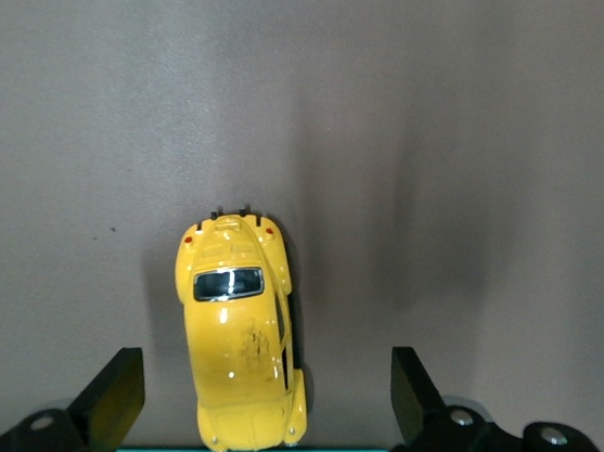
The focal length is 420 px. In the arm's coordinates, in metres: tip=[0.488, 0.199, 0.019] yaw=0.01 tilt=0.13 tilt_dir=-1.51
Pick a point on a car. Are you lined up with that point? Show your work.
Car: pixel (234, 322)
Where the gripper would land: (268, 355)
Gap right in the image: about -0.010 m
Gap up in the image: about 0.024 m
Image right, in the arm's axes = (cos(yaw), sin(yaw)) = (cos(0.01), sin(0.01)) = (1.000, 0.010)
Image up, in the arm's axes = (-sin(yaw), cos(yaw)) = (-0.010, 1.000)
Move = gap right * image right + gap up * image up = -0.010 * (1.000, 0.010) + 0.024 * (-0.010, 1.000) = (-0.010, 0.024) m
Goal = tip + move = (0.488, 0.199) + (-0.010, 0.024) = (0.478, 0.223) m
Distance to move = sqrt((-0.010)^2 + 0.024^2) = 0.026 m
Lined up (within 0.02 m)? 0.026 >= 0.02, so no
